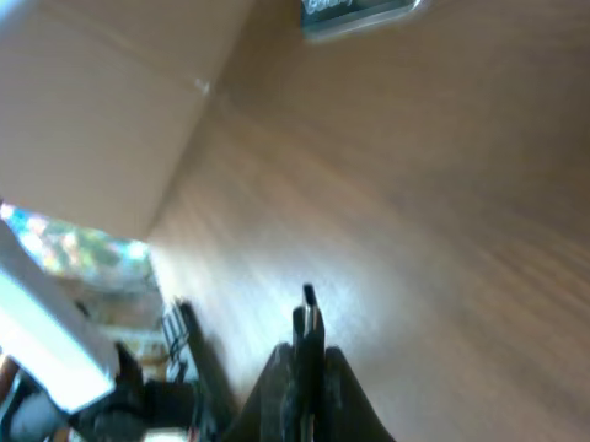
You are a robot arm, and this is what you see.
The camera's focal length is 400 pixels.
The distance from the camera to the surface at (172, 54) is 794mm.
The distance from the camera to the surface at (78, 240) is 2368mm.
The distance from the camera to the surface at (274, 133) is 605mm.
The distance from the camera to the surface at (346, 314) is 387mm.
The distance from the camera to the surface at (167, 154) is 892mm.
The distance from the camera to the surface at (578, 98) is 268mm.
